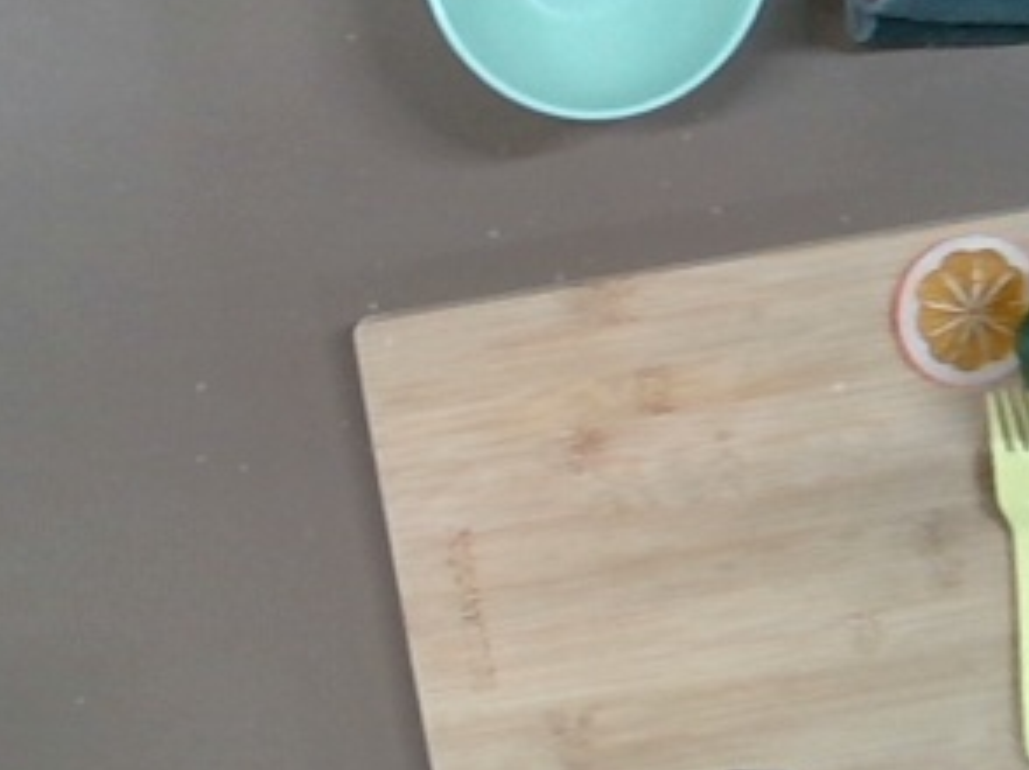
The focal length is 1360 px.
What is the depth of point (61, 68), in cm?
51.7
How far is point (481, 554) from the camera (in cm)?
53.0
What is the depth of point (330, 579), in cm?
54.8
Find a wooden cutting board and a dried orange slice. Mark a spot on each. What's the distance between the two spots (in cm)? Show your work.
Wooden cutting board: pixel (694, 533), depth ≈ 52.8 cm
Dried orange slice: pixel (967, 292), depth ≈ 50.9 cm
Difference in the image plane ≈ 13.7 cm
Depth difference = 52.8 - 50.9 = 1.9 cm
Total distance = sqrt(difference in the image plane^2 + depth difference^2) = sqrt(13.7^2 + 1.9^2) = 13.8 cm
